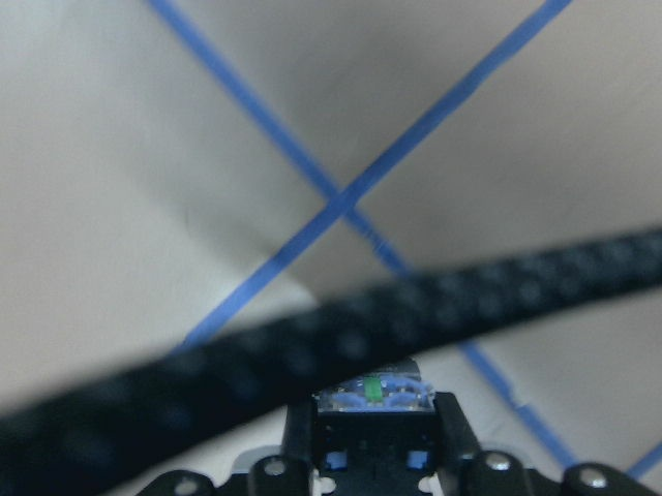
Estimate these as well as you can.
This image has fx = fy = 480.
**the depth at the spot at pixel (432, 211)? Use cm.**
27.1

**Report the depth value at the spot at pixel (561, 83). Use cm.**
26.5

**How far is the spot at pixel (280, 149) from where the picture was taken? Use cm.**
26.5

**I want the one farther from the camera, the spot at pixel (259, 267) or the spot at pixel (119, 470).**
spot at pixel (259, 267)

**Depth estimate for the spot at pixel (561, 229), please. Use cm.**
27.5

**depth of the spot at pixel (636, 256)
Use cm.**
28.5

